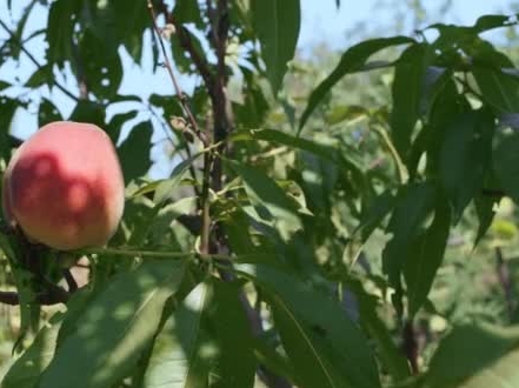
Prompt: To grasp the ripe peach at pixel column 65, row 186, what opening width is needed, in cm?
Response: 7.0 centimetres.

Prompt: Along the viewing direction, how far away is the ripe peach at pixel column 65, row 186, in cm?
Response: 89.4 centimetres.

